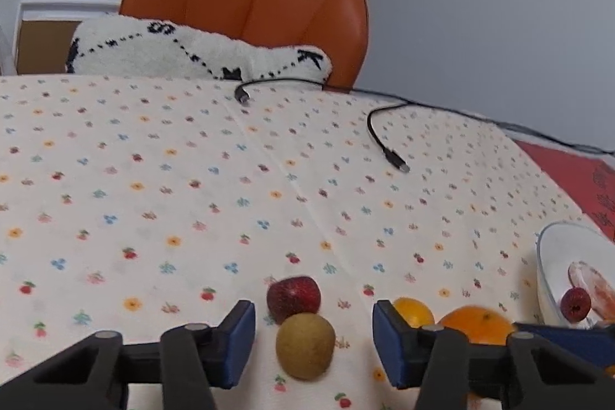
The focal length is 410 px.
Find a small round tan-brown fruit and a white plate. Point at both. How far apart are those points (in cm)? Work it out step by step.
Small round tan-brown fruit: pixel (306, 338), depth ~ 16.1 cm
White plate: pixel (563, 243), depth ~ 29.4 cm
Gap across the image ~ 20.8 cm
Depth gap = 29.4 - 16.1 = 13.3 cm
Distance = sqrt(gap across the image**2 + depth gap**2) = sqrt(20.8**2 + 13.3**2) = 24.7 cm
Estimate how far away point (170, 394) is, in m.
0.070
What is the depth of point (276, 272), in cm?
21.6
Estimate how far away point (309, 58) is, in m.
0.703
